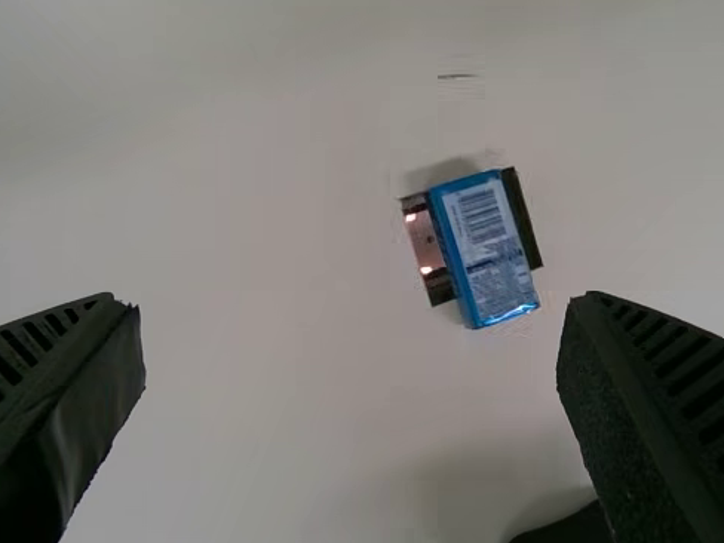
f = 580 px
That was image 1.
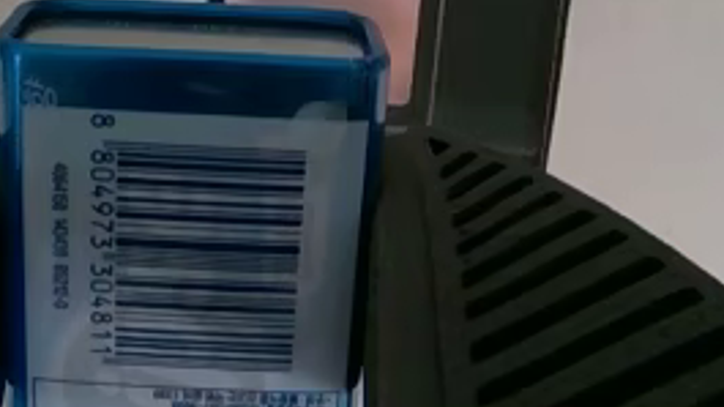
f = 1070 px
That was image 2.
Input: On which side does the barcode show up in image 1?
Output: Right.
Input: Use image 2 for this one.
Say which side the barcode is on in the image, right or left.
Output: Left.
